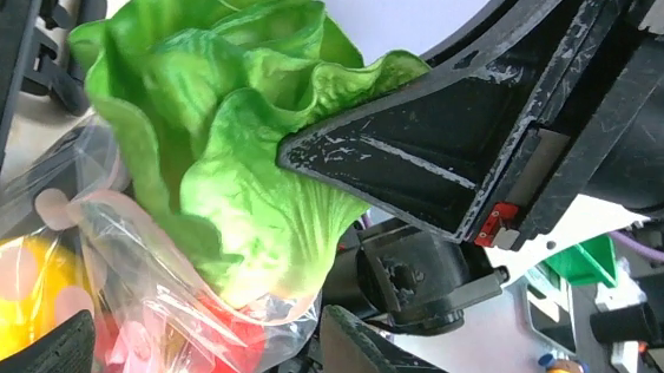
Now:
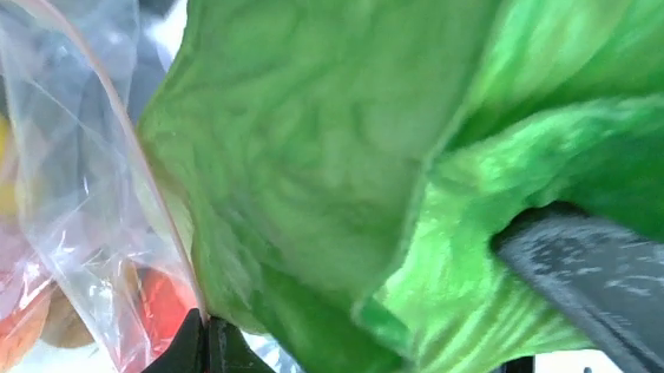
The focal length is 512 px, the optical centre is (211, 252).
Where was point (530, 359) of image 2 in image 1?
[473, 237]
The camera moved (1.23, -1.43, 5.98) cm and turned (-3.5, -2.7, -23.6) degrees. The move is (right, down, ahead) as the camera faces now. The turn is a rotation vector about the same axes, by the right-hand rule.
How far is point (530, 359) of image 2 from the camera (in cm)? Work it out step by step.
Match in image 1: (473, 237)
Lens distortion: small
Without the rotation = (473, 237) rotated by (3.5, 2.7, 23.6) degrees = (493, 319)
Parallax in y = 319 − 359 = -40 px
Pixels from centre = 319 − 252 = 67 px
Depth = (focal length × move down − pixels from centre × move ahead) / parallax = (512 × (-1.43) − 67 × 5.98) / (-40) = (-732.16 − 400.66) / (-40) = -1132.82 / (-40) = 28.3 cm
